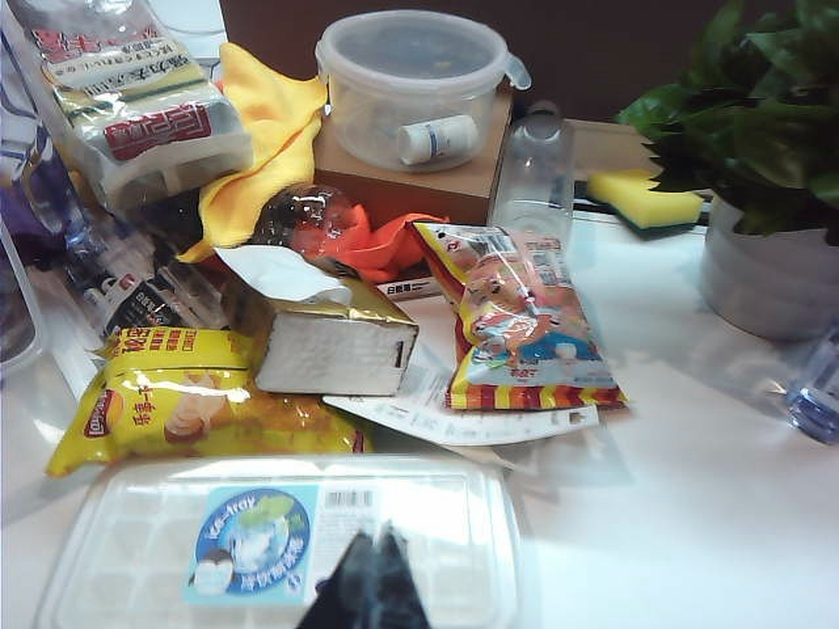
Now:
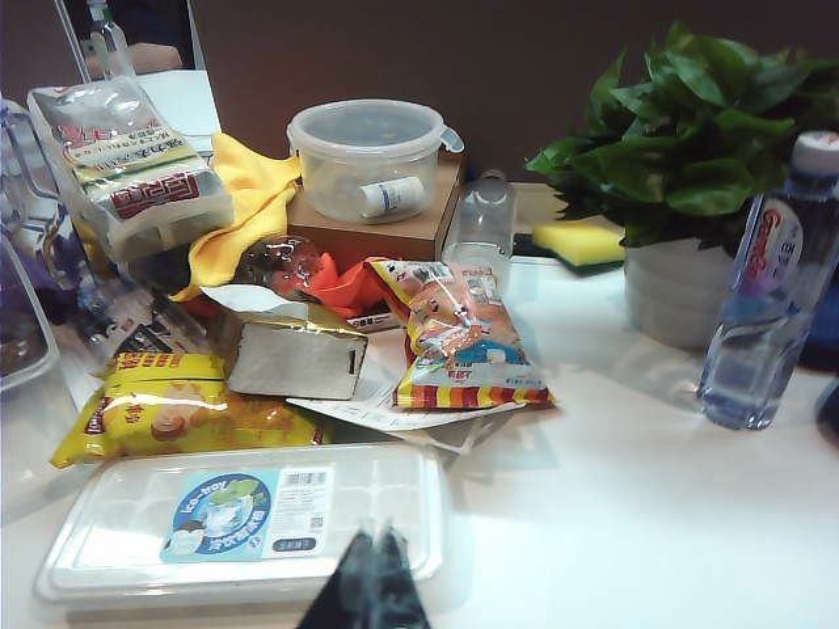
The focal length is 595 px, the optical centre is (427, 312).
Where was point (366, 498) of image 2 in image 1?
[422, 528]
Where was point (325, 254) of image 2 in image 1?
[358, 206]
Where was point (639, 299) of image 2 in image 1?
[721, 279]
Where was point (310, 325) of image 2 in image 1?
[352, 313]
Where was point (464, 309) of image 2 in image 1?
[531, 294]
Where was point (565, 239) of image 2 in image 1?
[630, 194]
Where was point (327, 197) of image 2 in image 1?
[359, 133]
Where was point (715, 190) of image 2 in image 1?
out of view
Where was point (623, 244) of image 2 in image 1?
[736, 230]
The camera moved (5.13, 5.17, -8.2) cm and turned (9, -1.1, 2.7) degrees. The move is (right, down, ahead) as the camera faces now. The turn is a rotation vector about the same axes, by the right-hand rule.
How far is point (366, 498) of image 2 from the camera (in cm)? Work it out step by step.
Match in image 1: (422, 528)
Lens distortion: small
Without the rotation = (422, 528) rotated by (-9, 1.1, -2.7) degrees = (447, 641)
Parallax in y = 641 - 498 = 143 px
Pixels from centre = 641 - 312 = 329 px
Depth = (focal length * move down - pixels from centre * move ahead) / parallax = (595 * 5.17 - 329 * (-8.2)) / 143 = (3076.15 - (-2697.8)) / 143 = 5773.95 / 143 = 40.4 cm
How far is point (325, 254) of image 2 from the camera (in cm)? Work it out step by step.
Match in image 1: (358, 206)
Lens distortion: small
Without the rotation = (358, 206) rotated by (-9, 1.1, -2.7) degrees = (368, 304)
Parallax in y = 304 - 254 = 50 px
Pixels from centre = 304 - 312 = -8 px
Depth = (focal length * move down - pixels from centre * move ahead) / parallax = (595 * 5.17 - (-8) * (-8.2)) / 50 = (3076.15 - 65.6) / 50 = 3010.55 / 50 = 60.2 cm
